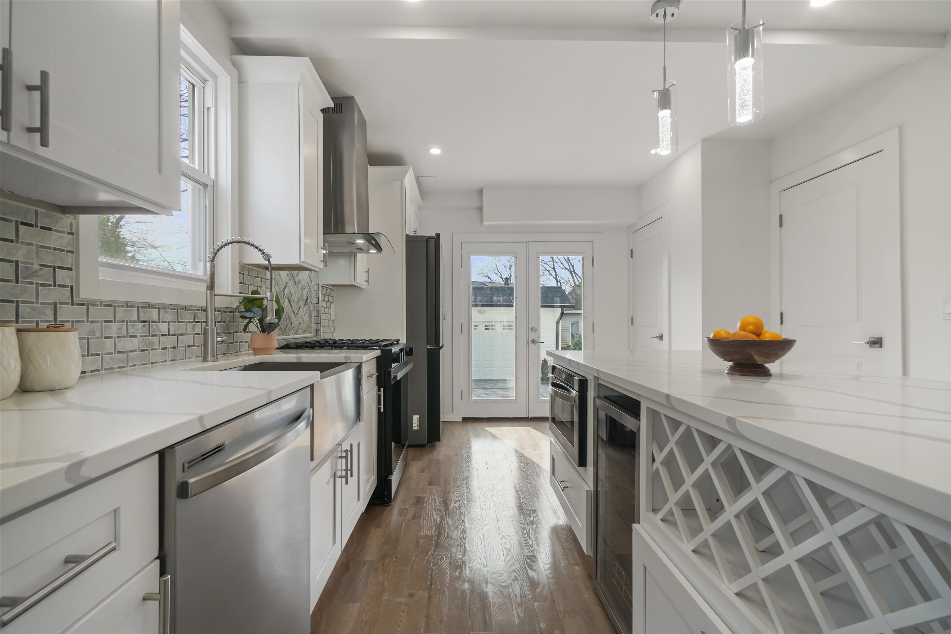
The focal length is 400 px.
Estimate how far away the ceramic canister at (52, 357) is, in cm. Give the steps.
Edges: (50, 324), (50, 390)
Physical size ≈ 17.6 cm
Size in the image = 390 − 324 = 66 px
Distance = focal length × physical size ÷ size in the image = 400 × 17.6 ÷ 66 = 106.7 cm
